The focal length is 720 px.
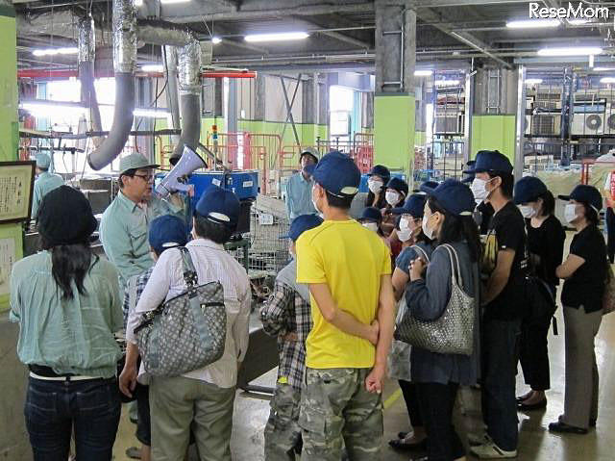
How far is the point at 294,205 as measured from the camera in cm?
851

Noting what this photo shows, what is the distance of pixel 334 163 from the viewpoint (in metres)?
2.89

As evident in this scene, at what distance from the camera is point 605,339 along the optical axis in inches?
277

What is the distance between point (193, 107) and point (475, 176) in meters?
3.27

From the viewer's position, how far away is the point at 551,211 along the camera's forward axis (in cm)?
486

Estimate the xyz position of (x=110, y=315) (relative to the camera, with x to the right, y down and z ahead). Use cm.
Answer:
(-76, 33, 280)

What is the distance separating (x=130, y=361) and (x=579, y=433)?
3033mm

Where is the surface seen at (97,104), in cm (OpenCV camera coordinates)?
(-207, -124, 715)

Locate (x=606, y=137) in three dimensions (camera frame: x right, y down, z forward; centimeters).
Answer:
(803, -250, 1944)

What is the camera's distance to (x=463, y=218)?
3541 mm

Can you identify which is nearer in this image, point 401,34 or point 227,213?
point 227,213

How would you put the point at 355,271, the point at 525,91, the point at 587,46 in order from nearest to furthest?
the point at 355,271, the point at 587,46, the point at 525,91

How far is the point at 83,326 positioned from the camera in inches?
106

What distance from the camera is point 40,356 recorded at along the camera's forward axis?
2.66 metres

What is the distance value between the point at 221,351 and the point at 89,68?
538 cm

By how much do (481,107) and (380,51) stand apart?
23.1ft

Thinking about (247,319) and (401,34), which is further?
(401,34)

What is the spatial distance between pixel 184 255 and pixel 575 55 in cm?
1525

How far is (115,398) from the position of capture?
284cm

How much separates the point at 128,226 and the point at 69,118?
20462 mm

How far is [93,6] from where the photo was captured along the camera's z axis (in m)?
10.1

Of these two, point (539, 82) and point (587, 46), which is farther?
point (539, 82)

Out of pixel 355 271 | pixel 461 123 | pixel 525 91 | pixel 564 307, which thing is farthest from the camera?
pixel 461 123
